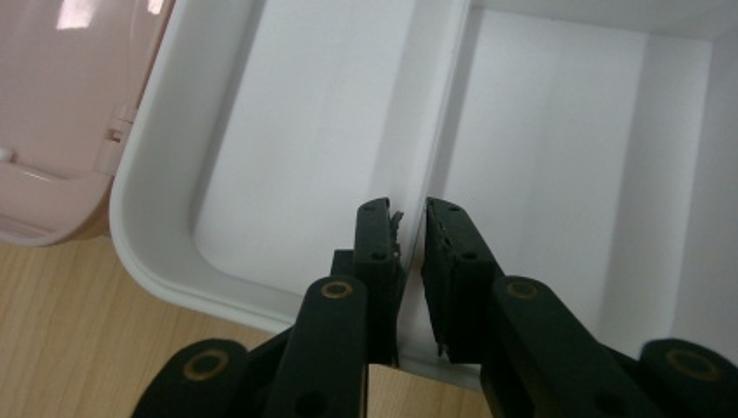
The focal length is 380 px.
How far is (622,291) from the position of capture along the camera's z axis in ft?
0.49

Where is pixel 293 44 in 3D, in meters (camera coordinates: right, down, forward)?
(-0.036, -0.080, 0.183)

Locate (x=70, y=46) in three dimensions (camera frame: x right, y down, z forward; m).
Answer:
(-0.182, -0.099, 0.229)

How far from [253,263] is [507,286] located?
0.399ft

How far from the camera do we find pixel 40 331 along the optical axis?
23.3 centimetres

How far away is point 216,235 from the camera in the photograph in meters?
0.17

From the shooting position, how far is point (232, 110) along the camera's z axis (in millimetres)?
178

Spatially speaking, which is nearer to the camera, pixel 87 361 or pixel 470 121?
pixel 470 121

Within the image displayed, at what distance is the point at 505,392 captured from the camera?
69mm

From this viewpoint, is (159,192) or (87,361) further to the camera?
(87,361)

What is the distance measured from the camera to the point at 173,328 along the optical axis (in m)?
0.22

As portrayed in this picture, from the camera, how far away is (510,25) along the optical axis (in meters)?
0.18

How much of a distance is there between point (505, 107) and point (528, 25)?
44 mm

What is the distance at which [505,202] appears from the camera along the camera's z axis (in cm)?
16.5

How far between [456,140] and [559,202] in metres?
0.05

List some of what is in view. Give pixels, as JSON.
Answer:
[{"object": "pink lid", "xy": [60, 105]}]

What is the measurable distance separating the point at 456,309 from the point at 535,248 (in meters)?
0.10
